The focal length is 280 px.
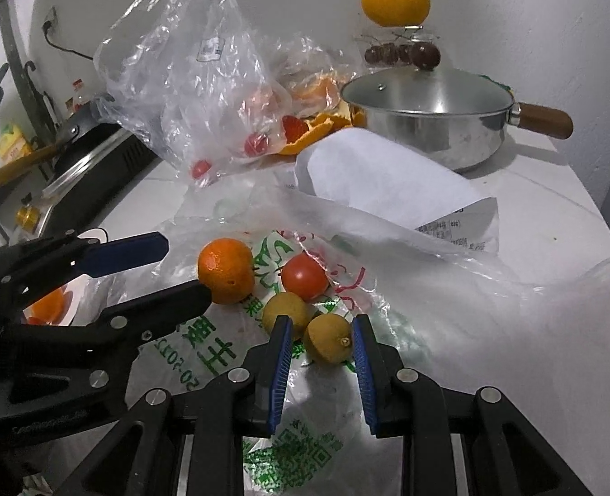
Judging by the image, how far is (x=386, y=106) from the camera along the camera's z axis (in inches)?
8.27

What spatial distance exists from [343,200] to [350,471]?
0.12 metres

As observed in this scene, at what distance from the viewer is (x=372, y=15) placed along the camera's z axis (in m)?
0.27

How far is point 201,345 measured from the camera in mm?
160

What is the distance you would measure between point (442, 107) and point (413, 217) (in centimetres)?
15.4

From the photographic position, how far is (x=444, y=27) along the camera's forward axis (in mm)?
315

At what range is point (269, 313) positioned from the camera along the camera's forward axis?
14.1cm

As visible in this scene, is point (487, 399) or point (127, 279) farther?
point (127, 279)

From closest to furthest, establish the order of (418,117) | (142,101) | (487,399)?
(487,399) → (418,117) → (142,101)

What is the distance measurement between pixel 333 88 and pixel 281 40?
0.349ft

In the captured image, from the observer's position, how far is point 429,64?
187 millimetres

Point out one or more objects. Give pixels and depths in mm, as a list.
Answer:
- stove [91, 153]: 327 mm
- orange [226, 276]: 153 mm
- paper sheet [385, 180]: 115 mm

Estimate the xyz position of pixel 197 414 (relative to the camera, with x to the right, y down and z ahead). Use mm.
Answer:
(-31, 46, 64)

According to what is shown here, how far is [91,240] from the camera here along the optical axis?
5.09 inches

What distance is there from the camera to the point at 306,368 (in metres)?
0.14

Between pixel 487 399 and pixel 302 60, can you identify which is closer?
pixel 487 399

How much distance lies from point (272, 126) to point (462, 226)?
8.68 inches

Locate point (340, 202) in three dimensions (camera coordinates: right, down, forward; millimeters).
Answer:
(15, -19, 117)
